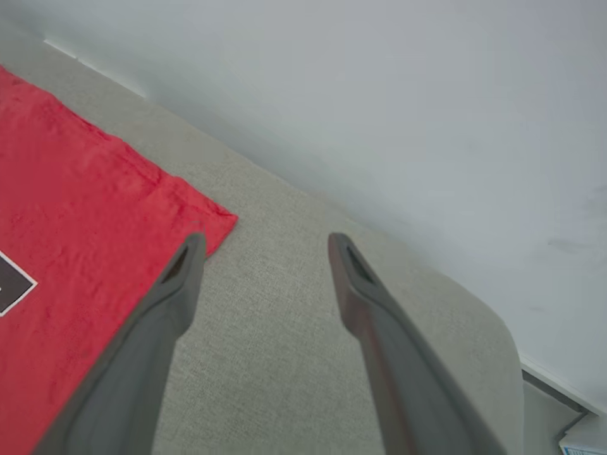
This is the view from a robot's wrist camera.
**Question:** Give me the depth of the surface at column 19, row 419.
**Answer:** The estimated depth of the surface at column 19, row 419 from the camera is 17.8 cm.

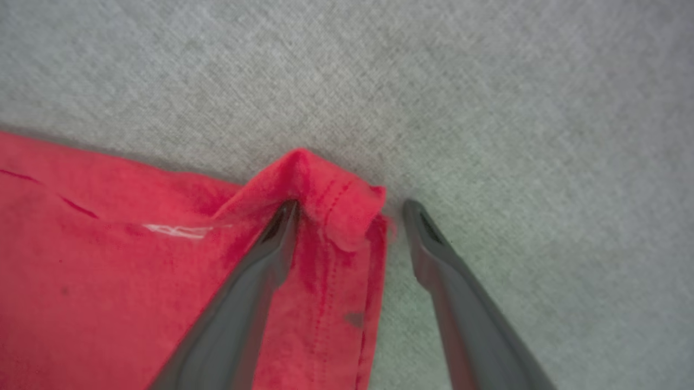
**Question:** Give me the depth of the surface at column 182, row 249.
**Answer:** The estimated depth of the surface at column 182, row 249 from the camera is 9.3 cm.

